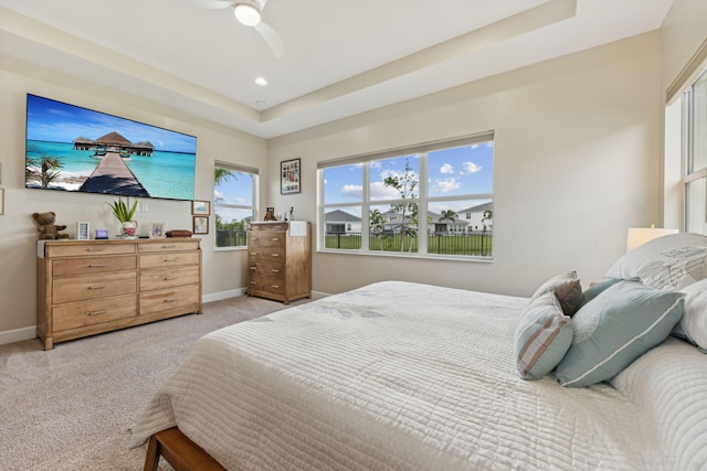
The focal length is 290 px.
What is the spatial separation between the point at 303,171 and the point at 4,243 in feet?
10.9

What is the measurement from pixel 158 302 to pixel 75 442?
206 cm

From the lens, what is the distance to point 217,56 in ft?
10.0

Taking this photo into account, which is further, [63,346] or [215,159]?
[215,159]

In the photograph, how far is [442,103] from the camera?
338 centimetres

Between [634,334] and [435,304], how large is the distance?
105 centimetres

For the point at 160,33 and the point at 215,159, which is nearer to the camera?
the point at 160,33

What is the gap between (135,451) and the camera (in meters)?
1.44

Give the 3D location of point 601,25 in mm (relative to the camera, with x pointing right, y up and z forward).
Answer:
(1985, 1680, 2326)

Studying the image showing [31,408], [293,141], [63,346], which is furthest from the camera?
[293,141]

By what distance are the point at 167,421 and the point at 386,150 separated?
3.48 meters

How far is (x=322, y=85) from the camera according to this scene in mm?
3635

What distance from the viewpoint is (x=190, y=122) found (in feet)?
13.4

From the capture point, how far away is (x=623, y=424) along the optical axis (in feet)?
2.24

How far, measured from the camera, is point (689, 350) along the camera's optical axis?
2.42ft

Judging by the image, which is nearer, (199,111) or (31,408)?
(31,408)

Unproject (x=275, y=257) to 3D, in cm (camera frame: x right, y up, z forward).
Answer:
(-114, -32, 427)

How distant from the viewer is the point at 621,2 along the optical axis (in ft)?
6.89

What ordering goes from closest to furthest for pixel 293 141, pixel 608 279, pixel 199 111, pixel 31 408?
pixel 608 279
pixel 31 408
pixel 199 111
pixel 293 141

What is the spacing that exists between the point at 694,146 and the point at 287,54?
3.47m

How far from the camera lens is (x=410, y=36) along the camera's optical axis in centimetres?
272

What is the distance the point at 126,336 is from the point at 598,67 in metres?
5.11

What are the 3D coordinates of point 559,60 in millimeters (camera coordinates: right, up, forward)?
(1937, 1652, 2732)
